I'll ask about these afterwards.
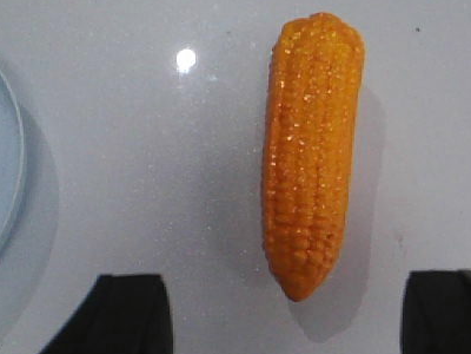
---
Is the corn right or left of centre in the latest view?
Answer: right
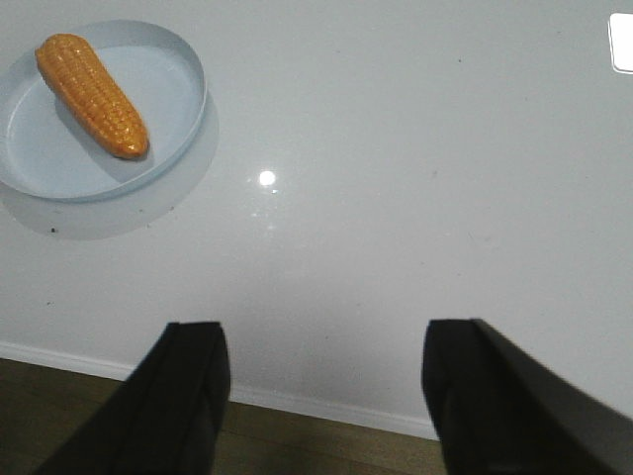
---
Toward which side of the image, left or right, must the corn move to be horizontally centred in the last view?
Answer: right
